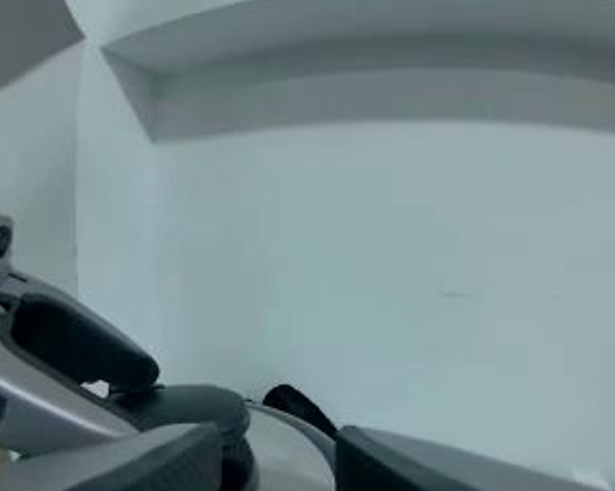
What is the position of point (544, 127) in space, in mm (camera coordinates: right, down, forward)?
(393, -199, 472)

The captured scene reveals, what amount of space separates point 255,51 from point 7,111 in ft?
1.688

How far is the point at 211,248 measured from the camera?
602mm

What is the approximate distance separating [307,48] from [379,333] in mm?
516

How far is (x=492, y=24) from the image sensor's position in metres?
0.441

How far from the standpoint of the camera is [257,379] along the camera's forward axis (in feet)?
1.914

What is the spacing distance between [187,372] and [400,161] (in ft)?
1.872

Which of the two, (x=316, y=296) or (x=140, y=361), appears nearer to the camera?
(x=140, y=361)

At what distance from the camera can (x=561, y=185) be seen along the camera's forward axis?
470 mm

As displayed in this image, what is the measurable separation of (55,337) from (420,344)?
1.674 feet

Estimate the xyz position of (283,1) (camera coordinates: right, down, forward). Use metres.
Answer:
(-0.030, -0.350, 0.412)

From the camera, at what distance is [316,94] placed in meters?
0.551

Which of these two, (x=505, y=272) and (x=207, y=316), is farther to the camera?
(x=207, y=316)

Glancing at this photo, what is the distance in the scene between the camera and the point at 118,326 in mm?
534

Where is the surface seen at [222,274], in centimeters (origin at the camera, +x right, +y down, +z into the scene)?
(-15.8, 5.4, 59.7)

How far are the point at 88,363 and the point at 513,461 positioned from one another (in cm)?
68.8

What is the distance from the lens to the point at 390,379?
0.534m

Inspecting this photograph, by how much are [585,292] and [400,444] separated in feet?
1.897

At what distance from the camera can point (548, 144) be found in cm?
47.2

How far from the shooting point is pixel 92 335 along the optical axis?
6.72 inches

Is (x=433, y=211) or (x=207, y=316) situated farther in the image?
(x=207, y=316)
